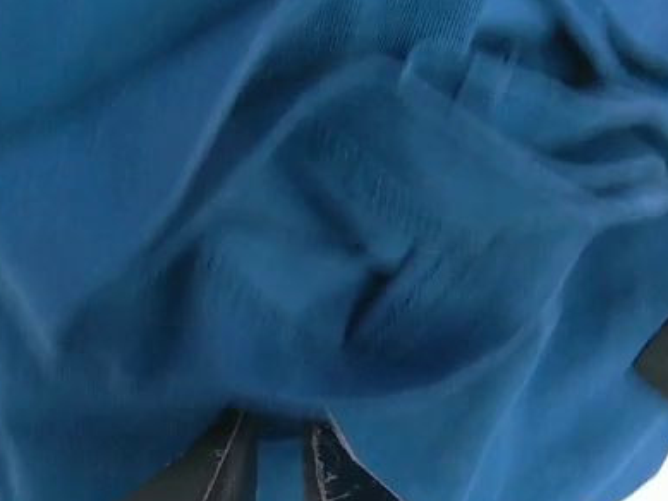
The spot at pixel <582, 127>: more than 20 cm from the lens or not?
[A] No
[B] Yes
A
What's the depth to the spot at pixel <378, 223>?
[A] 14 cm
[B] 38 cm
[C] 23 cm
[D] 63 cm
A
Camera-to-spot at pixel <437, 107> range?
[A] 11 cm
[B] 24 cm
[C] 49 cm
A
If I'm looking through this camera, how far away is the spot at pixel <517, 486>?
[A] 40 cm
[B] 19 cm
B
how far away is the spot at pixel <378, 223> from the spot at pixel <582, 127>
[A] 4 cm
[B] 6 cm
A
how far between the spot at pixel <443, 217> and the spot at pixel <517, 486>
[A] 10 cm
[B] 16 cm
A
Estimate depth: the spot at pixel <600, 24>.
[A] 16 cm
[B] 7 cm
A
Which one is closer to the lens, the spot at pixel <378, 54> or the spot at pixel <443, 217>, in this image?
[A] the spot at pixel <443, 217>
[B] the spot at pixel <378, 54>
B
